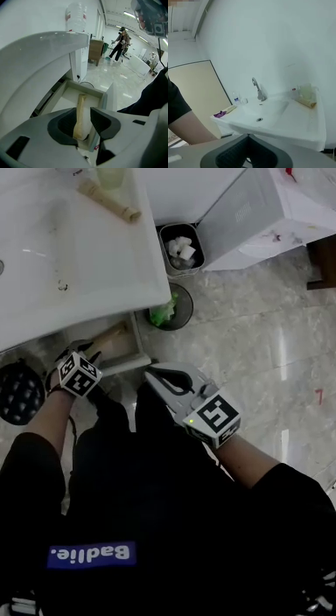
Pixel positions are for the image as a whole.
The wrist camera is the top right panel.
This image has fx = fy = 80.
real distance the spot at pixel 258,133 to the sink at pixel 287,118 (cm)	17
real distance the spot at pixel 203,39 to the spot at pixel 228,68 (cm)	116
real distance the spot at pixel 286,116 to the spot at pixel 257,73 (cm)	57
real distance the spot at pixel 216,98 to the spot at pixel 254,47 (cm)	107
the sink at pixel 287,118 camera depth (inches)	14
